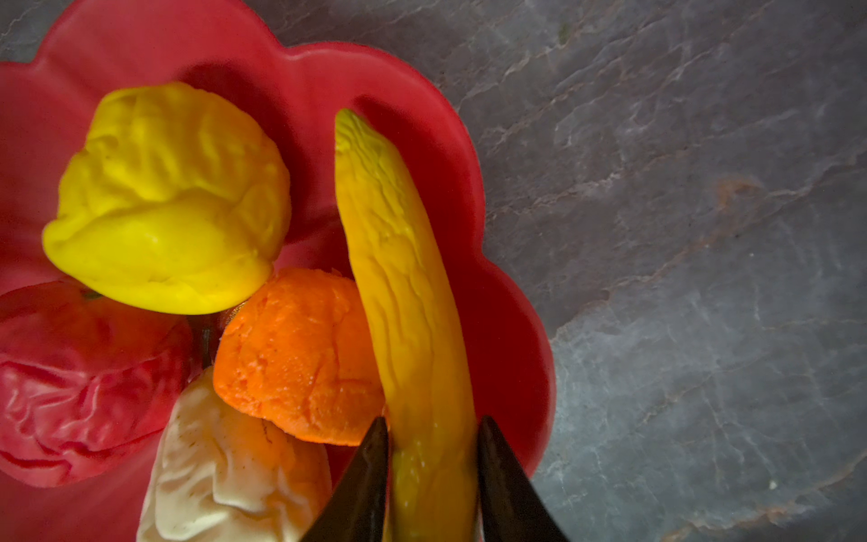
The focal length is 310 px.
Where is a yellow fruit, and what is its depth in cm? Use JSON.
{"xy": [168, 197], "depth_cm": 8.3}
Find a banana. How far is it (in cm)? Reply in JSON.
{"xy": [403, 281], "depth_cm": 8.1}
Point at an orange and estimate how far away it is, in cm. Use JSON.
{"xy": [300, 357], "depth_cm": 9.3}
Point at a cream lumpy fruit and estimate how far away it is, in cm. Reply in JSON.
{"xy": [225, 469], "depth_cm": 10.2}
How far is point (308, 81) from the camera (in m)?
0.101
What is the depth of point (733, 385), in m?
0.144
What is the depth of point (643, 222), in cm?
14.1
